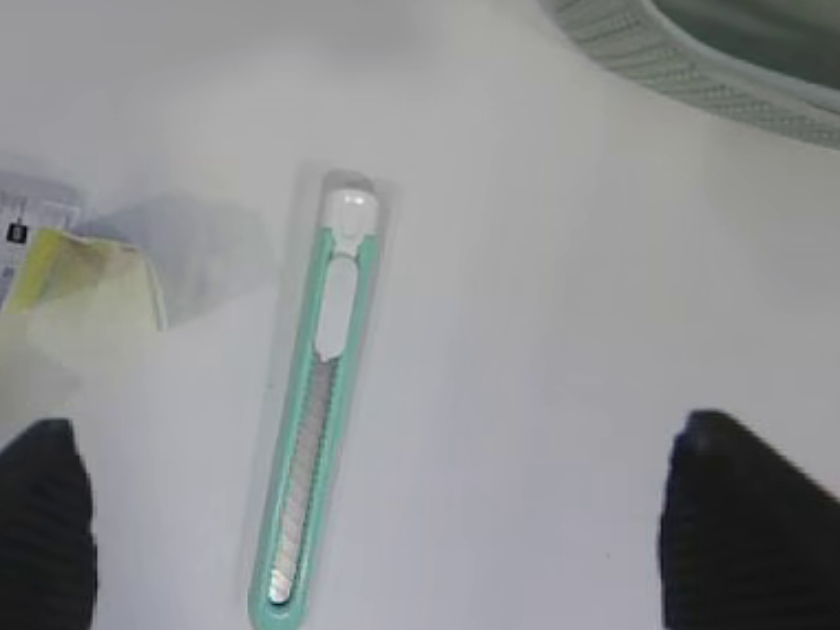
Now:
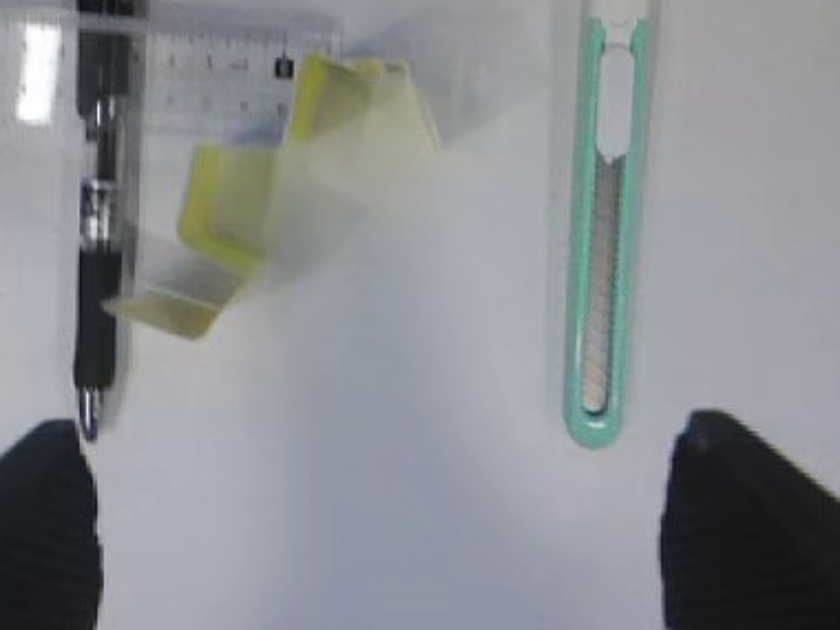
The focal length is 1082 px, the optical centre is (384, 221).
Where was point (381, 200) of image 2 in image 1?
[97, 373]
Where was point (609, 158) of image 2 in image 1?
[324, 357]
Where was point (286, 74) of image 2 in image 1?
[18, 238]
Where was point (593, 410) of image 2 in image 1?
[278, 601]
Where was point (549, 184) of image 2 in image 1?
[264, 375]
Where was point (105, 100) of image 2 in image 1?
out of view
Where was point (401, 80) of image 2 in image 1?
[134, 259]
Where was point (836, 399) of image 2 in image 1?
[502, 606]
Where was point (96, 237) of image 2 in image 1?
out of view
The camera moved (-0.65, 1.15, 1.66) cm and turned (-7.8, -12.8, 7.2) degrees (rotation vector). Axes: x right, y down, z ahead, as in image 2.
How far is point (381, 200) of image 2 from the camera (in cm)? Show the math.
Same point in image 1: (97, 373)
Lens distortion: small
Without the rotation = (97, 373) rotated by (7.8, 12.8, -7.2) degrees = (358, 240)
Parallax in y = 240 − 200 = 40 px
Pixels from centre = 240 − 221 = 19 px
Depth = (focal length × move down − pixels from centre × move ahead) ÷ parallax = (1082 × 1.15 − 19 × 1.66) ÷ 40 = (1244.3 − 31.54) ÷ 40 = 1212.76 ÷ 40 = 30.3 cm
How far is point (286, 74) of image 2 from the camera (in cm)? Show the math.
Same point in image 1: (18, 238)
Lens distortion: small
Without the rotation = (18, 238) rotated by (7.8, 12.8, -7.2) degrees = (267, 122)
Parallax in y = 122 − 74 = 48 px
Pixels from centre = 122 − 221 = -99 px
Depth = (focal length × move down − pixels from centre × move ahead) ÷ parallax = (1082 × 1.15 − (-99) × 1.66) ÷ 48 = (1244.3 − (-164.34)) ÷ 48 = 1408.64 ÷ 48 = 29.3 cm
